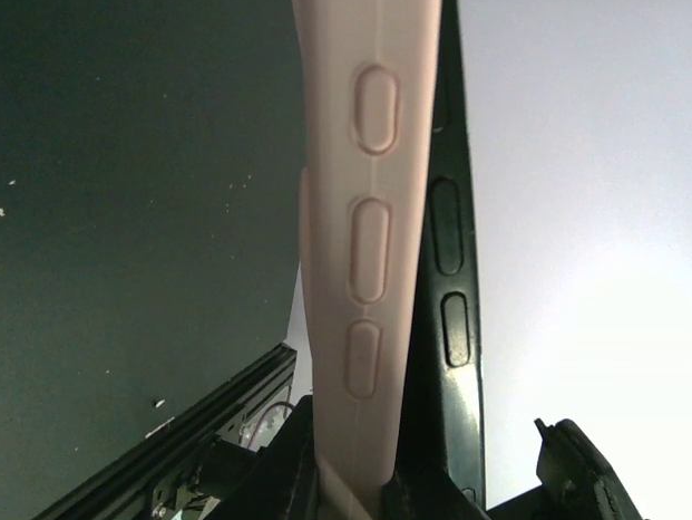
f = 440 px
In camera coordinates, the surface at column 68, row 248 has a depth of 29 centimetres.
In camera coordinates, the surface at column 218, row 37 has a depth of 39 centimetres.
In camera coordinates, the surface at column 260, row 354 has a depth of 66 centimetres.
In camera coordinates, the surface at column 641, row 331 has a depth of 67 centimetres.
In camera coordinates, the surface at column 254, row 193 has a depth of 53 centimetres.
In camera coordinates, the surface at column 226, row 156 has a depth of 45 centimetres.
